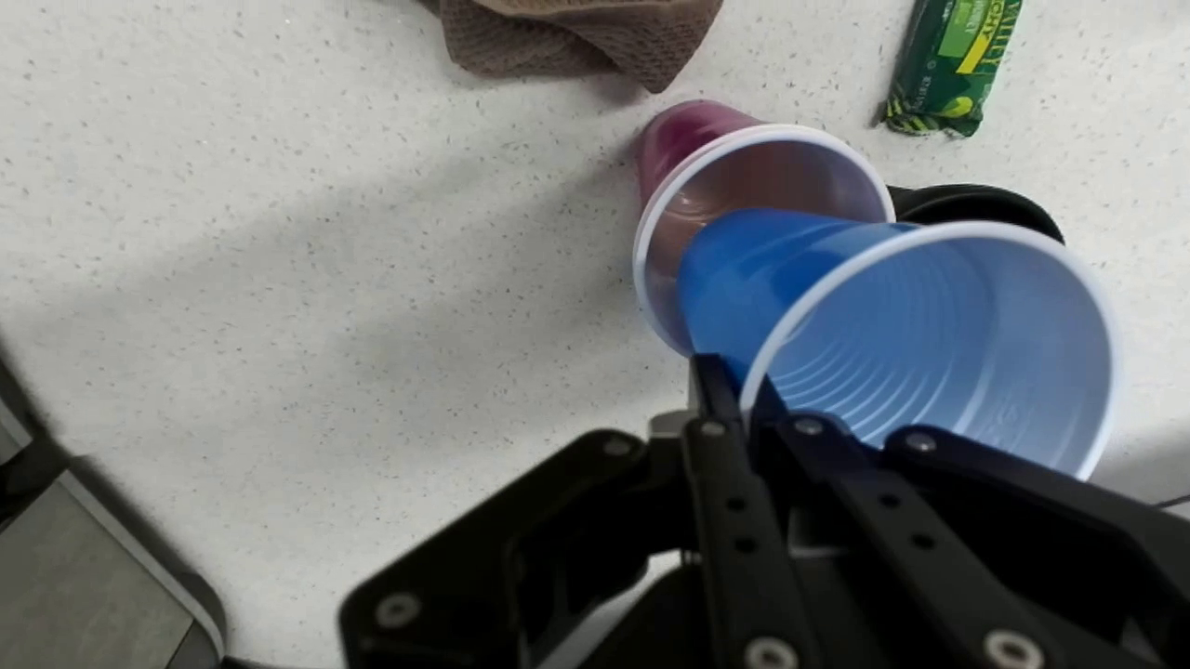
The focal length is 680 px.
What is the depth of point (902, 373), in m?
0.203
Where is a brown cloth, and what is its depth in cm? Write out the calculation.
Position in the image: (514, 38)
Edges: (447, 46), (697, 46)
Size in the image = 697 - 447 = 250 px
True size ≈ 10.4 cm
Depth = focal length · true size / size in the image = 680 · 10.4 / 250 = 28.3 cm
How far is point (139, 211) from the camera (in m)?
0.340
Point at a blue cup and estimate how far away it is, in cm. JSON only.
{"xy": [906, 323], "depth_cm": 20.3}
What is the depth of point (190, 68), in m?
0.309
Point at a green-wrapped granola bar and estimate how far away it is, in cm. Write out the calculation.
Position in the image: (960, 29)
Edges: (904, 49), (994, 75)
Size in the image = √((994 - 904)² + (75 - 49)²) = 94 px
True size ≈ 4.2 cm
Depth = focal length · true size / size in the image = 680 · 4.2 / 94 = 30.4 cm
